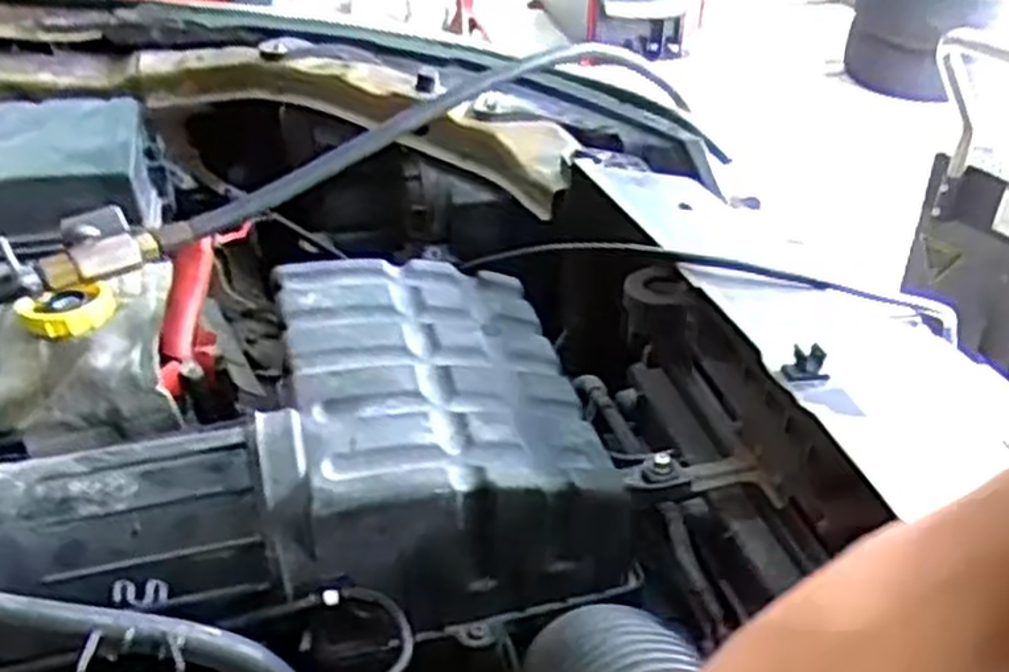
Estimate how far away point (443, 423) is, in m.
0.559
